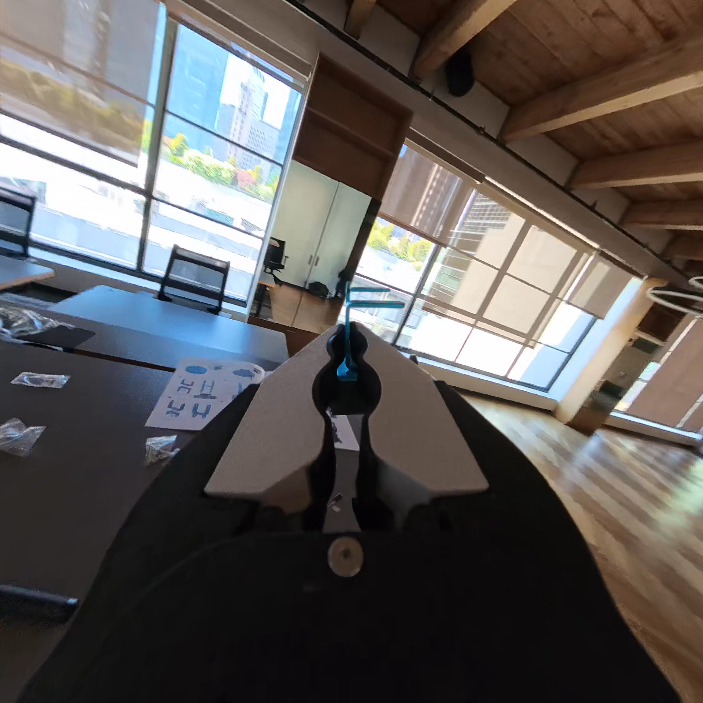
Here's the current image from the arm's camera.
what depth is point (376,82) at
Roughly 2.807 m.
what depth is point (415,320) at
Roughly 4.468 m.
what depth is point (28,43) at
Roughly 2.420 m.
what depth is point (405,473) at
Roughly 0.068 m.
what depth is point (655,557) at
Roughly 2.614 m.
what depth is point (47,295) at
Roughly 2.742 m.
